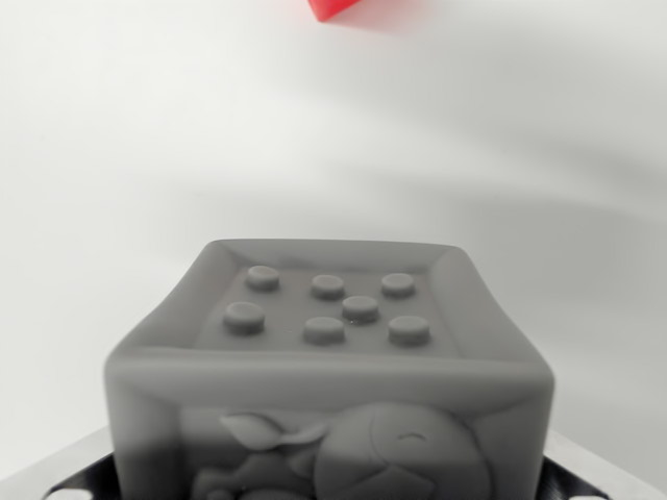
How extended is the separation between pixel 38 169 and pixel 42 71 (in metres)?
0.042

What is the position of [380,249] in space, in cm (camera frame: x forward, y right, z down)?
(10.7, 0.8, 0.0)

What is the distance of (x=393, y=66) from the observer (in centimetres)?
22.2

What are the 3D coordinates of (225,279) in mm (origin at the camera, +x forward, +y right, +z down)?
(96, -21, 5)

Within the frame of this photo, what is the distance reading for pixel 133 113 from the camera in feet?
0.746

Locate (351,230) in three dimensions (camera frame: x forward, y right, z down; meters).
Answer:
(0.242, 0.005, -0.010)

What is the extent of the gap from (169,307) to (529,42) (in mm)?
197

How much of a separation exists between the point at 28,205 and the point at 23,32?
0.240 ft

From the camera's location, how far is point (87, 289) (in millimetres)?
250

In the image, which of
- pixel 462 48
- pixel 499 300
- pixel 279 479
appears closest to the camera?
pixel 279 479

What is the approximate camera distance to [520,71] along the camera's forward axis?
222mm

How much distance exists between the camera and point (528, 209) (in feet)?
0.783

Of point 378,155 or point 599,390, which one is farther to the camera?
point 599,390

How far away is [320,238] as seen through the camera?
24.3cm

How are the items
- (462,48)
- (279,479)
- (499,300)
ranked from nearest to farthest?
(279,479) → (462,48) → (499,300)

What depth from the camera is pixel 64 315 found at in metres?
0.254

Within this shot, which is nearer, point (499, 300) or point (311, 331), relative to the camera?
point (311, 331)

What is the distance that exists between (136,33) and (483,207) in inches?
6.50

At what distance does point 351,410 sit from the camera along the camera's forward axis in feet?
0.227

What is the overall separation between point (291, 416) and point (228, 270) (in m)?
0.039

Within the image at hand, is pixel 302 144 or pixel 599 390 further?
pixel 599 390

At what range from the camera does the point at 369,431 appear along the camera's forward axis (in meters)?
0.069

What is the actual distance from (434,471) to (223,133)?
0.623ft
